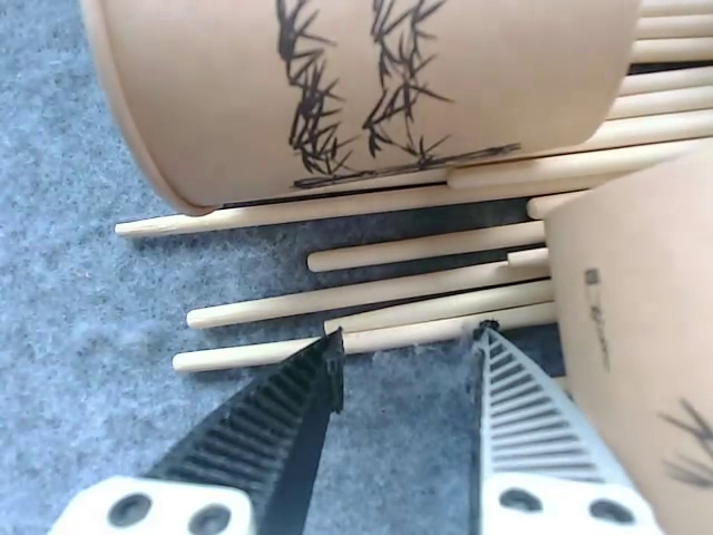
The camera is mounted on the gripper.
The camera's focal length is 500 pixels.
Prompt: in the picture how much farther away the spot at 321,476 is than the spot at 586,78
(in mm) Just the number.
Response: 51

Prompt: in the picture how much farther away the spot at 64,392 is than the spot at 193,494
(in mm) Just the number.
Response: 82

Prompt: How far away from the viewer does the spot at 260,115 sit? (in mm) Just the number.
Response: 86

Prompt: What's the range from the camera to the spot at 607,487? (in mm) Just the number.
Response: 70

Prompt: The spot at 582,412 — depth? (in mm) Just the number.
Response: 87

Prompt: how far is it the spot at 260,115 to the spot at 193,494
(in mm) Just the number.
Response: 60

